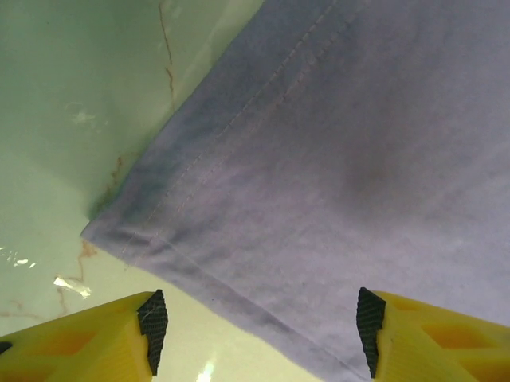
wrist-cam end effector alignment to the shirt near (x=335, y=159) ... right 1.0 in, up 1.4 in
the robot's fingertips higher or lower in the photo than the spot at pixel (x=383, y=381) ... higher
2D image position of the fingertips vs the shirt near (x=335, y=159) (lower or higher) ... lower
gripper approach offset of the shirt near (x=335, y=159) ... 1.2 in
